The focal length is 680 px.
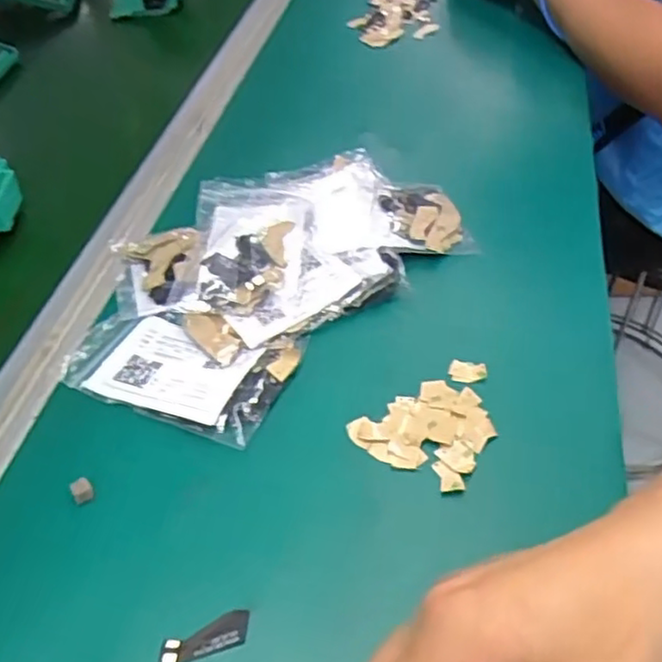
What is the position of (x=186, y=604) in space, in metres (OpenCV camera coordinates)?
(-0.061, 0.117, 0.301)

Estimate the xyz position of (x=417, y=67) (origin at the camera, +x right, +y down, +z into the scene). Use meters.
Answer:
(0.086, -0.259, 0.660)

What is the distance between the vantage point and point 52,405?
0.37m

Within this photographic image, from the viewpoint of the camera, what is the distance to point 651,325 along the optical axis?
130.8 centimetres

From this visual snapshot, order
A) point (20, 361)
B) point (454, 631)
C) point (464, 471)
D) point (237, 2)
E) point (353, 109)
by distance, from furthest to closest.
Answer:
point (237, 2) → point (353, 109) → point (20, 361) → point (464, 471) → point (454, 631)

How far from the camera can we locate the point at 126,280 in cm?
42.9

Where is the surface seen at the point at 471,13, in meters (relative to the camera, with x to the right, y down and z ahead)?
(0.149, -0.338, 0.709)

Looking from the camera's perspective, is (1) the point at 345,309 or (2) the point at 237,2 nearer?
(1) the point at 345,309

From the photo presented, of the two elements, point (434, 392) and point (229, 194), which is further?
point (229, 194)

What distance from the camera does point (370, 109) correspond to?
677mm

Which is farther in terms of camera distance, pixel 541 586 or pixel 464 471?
pixel 464 471

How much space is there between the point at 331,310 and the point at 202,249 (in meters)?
0.10

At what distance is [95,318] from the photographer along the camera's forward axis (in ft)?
1.33

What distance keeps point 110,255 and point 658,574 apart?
35.8cm

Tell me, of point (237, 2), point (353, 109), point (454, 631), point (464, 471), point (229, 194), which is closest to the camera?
point (454, 631)

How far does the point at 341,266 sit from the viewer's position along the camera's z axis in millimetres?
416

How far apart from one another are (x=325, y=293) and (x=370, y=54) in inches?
13.87

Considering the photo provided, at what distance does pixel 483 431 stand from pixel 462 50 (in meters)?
0.46

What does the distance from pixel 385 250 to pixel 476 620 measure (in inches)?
9.95

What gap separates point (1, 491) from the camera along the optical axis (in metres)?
0.34

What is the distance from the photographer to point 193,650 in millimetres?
286

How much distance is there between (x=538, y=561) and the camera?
0.734 ft

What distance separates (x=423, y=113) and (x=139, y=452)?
1.565 feet
